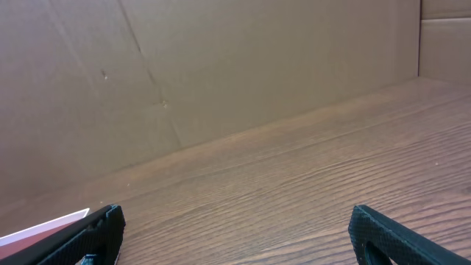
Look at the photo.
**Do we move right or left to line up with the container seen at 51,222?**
Left.

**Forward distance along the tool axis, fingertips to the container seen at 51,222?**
~179 mm.

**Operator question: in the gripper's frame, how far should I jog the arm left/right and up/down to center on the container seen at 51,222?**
Left by 261 mm, down by 187 mm.

